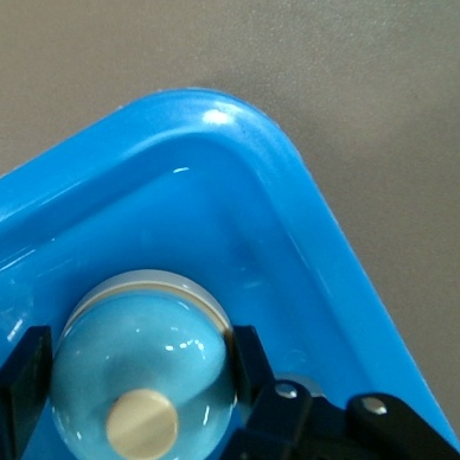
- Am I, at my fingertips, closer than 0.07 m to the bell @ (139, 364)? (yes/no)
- yes
